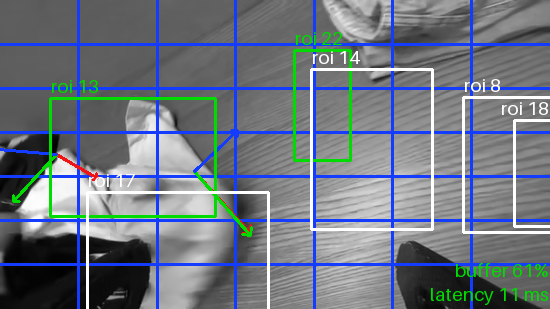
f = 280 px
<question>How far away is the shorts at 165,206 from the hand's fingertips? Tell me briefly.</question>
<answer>Distance from the fingertips to the shorts at 165,206: 300 mm.</answer>
